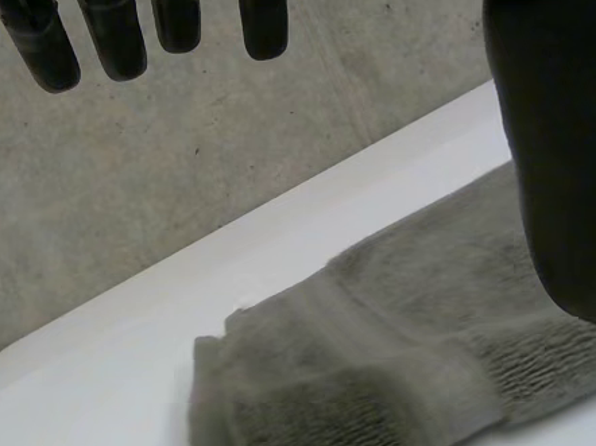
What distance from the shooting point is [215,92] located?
2.129 feet

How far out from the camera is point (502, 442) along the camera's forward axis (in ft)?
0.617

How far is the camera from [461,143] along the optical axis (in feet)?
1.782

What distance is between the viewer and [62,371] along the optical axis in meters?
0.458

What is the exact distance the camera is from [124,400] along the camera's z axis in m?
0.351

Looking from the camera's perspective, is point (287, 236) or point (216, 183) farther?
point (216, 183)

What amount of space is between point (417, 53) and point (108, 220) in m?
0.459

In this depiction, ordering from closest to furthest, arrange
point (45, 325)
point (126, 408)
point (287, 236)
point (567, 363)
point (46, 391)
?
1. point (567, 363)
2. point (126, 408)
3. point (46, 391)
4. point (287, 236)
5. point (45, 325)

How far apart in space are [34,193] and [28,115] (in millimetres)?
91

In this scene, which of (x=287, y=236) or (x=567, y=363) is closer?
(x=567, y=363)

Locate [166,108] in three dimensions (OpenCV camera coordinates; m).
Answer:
(-0.160, -0.140, 0.636)

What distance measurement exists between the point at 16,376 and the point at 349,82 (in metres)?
0.516

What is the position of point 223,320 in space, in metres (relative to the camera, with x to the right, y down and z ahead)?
(-0.057, 0.074, 0.402)

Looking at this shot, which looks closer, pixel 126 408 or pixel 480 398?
pixel 480 398

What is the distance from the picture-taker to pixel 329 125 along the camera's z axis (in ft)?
2.291

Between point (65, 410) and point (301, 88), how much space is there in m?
0.464

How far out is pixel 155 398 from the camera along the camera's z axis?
1.099ft

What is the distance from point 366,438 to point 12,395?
388 mm

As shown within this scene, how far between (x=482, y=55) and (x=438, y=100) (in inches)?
3.54

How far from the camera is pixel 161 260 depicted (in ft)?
2.181

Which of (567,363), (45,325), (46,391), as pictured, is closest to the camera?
(567,363)

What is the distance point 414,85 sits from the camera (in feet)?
2.368

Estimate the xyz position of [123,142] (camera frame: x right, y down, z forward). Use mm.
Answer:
(-211, -98, 629)
